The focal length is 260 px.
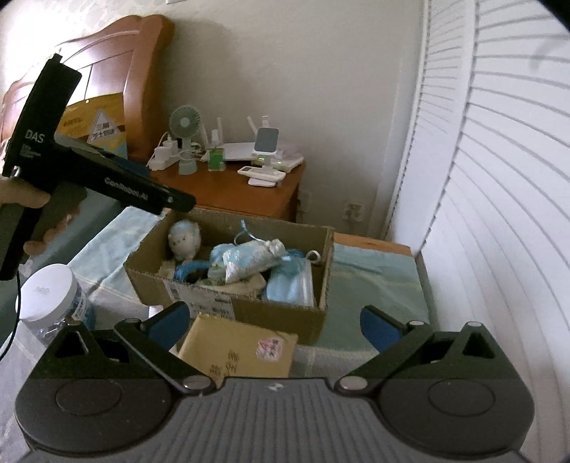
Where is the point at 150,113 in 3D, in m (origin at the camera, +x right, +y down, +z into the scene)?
(-0.434, -0.451, 0.757)

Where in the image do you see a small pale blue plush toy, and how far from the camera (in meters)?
[184, 239], 0.338 meters

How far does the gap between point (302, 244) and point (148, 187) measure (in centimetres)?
21.8

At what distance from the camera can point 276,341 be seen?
0.216 meters

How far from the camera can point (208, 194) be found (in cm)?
66.7

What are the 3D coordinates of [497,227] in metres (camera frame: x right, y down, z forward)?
(0.232, -0.018, 0.209)

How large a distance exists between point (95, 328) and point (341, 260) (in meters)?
0.356

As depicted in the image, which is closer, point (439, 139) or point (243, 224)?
point (243, 224)

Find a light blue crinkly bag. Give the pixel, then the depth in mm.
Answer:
(249, 258), 299 mm

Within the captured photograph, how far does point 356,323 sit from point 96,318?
33.3cm

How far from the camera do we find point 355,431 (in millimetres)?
40

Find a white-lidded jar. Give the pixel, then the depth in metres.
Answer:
[53,303], 0.211 metres

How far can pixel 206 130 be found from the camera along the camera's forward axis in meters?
0.915

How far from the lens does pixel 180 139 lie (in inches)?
32.28

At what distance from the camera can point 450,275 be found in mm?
306

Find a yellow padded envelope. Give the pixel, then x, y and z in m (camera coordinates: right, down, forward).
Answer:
(239, 351), at (-0.031, 0.087, 0.205)

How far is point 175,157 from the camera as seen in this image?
0.825 metres

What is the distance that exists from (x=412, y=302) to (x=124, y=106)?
966 mm

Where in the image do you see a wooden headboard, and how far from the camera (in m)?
(118, 82), 0.706 m

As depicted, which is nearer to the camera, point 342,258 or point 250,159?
point 342,258

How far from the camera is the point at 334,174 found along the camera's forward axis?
3.007ft

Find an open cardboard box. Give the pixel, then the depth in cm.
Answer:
(278, 313), 24.5 cm

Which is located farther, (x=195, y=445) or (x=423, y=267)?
(x=423, y=267)
